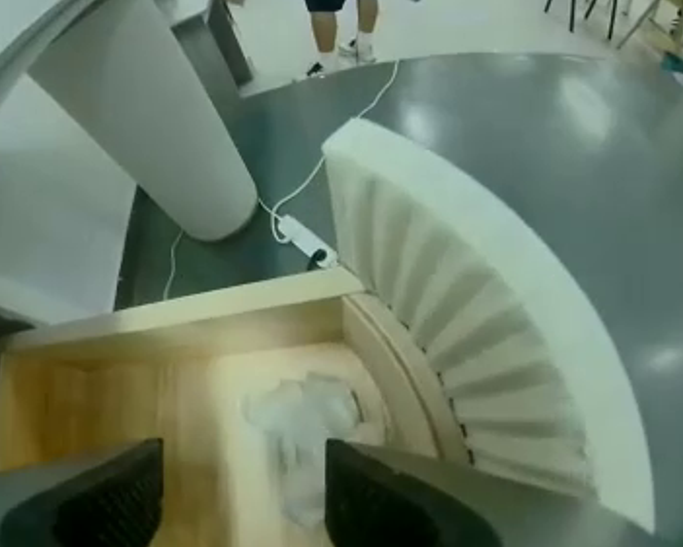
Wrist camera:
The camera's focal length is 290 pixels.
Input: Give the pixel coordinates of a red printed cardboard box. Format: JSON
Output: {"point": null}
